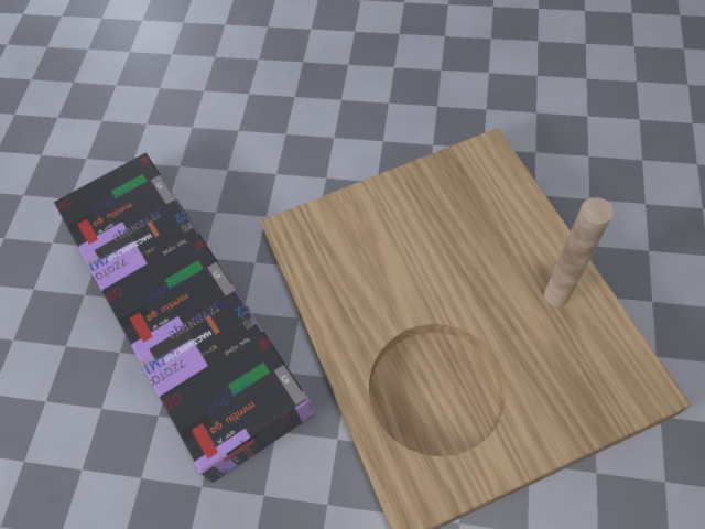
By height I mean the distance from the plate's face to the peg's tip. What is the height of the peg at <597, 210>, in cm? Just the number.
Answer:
7
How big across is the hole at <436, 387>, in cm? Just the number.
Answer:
5
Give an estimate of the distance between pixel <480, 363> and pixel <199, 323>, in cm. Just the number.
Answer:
12
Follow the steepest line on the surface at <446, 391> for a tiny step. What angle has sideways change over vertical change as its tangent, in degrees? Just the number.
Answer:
90
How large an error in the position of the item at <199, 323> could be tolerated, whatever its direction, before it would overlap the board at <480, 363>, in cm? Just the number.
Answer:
1
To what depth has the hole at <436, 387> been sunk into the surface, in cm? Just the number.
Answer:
1
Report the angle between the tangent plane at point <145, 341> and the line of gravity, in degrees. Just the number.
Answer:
90
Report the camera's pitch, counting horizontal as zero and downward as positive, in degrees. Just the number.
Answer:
62
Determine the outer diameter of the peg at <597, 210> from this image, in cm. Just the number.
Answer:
1
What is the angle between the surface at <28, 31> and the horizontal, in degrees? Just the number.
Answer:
0
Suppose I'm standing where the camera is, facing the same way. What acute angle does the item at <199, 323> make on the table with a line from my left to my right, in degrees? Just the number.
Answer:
56
